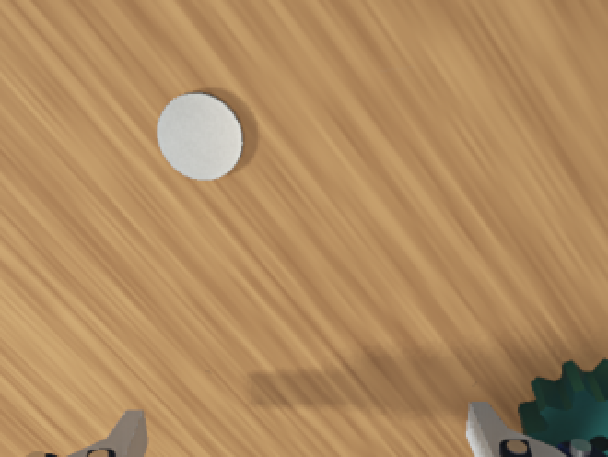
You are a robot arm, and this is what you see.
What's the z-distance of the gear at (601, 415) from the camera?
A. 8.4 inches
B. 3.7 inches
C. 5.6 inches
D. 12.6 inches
C
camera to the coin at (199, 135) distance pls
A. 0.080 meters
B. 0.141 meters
B
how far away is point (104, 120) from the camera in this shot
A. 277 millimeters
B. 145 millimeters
B
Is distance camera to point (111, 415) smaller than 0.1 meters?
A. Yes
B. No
B
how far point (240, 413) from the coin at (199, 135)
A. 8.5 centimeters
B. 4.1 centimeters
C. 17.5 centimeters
A
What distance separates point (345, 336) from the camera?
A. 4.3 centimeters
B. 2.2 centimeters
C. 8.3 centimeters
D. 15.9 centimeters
D
